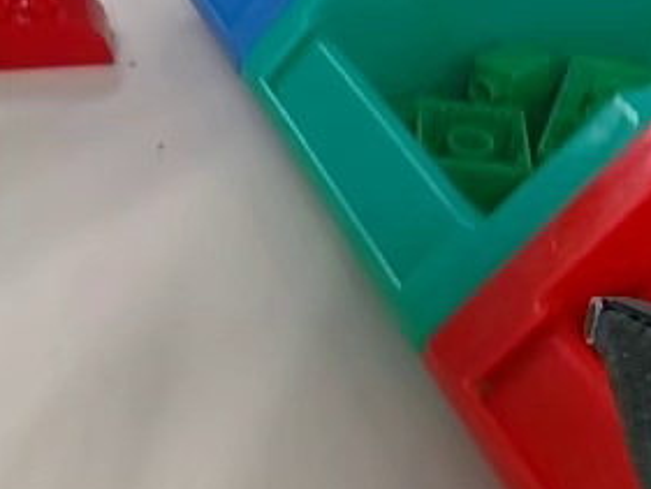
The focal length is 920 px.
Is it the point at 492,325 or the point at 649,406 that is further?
the point at 492,325

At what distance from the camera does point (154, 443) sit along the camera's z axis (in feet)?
0.685

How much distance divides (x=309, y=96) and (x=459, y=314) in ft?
0.293

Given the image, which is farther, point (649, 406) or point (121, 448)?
point (121, 448)

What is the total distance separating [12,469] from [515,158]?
156 millimetres

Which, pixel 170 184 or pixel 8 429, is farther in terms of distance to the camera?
pixel 170 184

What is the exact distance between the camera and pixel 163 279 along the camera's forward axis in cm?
25.1

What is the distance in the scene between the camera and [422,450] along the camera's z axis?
213 mm

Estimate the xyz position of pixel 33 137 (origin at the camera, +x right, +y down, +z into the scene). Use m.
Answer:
(-0.098, -0.036, 0.299)

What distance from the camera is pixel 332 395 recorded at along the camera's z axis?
22.4 cm

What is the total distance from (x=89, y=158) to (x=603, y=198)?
0.175 m

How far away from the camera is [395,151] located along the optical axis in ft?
0.737

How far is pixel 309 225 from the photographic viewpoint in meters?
0.271

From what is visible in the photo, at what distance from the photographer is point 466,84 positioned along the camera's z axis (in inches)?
11.77

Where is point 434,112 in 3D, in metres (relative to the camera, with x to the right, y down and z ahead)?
(0.031, -0.038, 0.272)

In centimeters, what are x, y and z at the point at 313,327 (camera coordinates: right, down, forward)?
(-0.4, 2.2, 24.1)

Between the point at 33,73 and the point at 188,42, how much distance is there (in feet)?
0.200

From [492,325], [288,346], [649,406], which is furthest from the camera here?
[288,346]

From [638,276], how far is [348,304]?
3.29 inches

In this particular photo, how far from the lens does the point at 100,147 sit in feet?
0.977

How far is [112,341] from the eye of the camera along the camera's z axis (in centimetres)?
23.2

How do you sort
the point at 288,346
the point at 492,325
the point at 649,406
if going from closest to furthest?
the point at 649,406, the point at 492,325, the point at 288,346

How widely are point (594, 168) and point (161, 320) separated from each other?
116 mm
